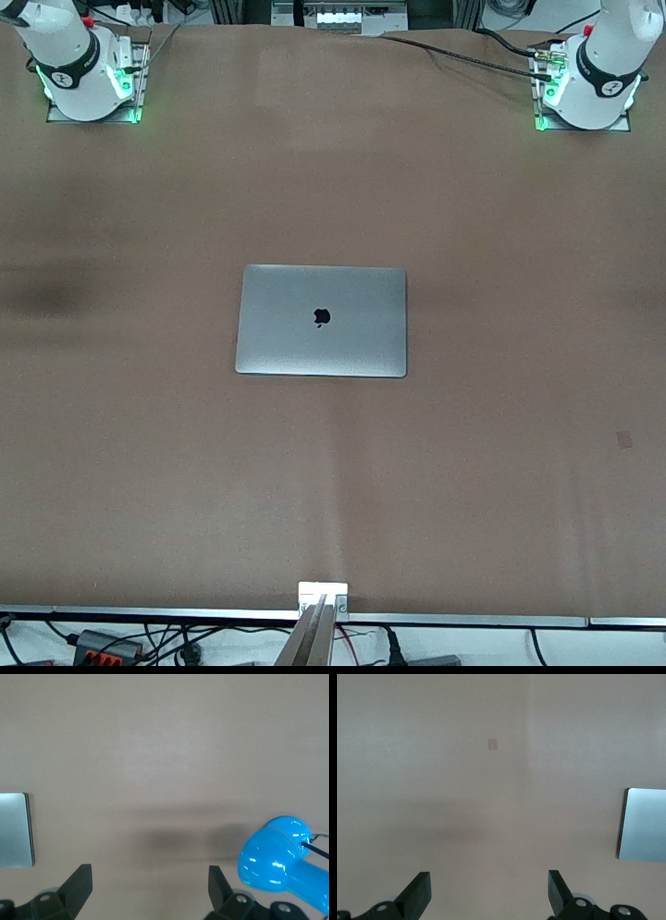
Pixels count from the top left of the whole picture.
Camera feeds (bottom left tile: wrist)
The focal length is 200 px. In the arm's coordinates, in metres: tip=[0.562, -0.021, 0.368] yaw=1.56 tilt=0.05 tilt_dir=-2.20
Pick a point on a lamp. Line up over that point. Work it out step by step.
Lamp: pixel (280, 862)
Where the gripper would land: (166, 807)
Error right in the image ≈ 0.178 m
Error up in the image ≈ -0.050 m
Image right, in the arm's axes = (cos(yaw), sin(yaw)) = (cos(1.56), sin(1.56)) = (0.011, 1.000)
Image up, in the arm's axes = (-sin(yaw), cos(yaw)) = (-1.000, 0.011)
Move = error right × image right + error up × image up = 0.178 × (0.011, 1.000) + (-0.050) × (-1.000, 0.011) = (0.052, 0.177) m
New position = tip + move = (0.562, -0.021) + (0.052, 0.177) = (0.614, 0.156) m
Distance to move = √(0.052² + 0.177²) = 0.184 m
Lined up to begin with (within 0.02 m)? 0.184 ≥ 0.02, so no
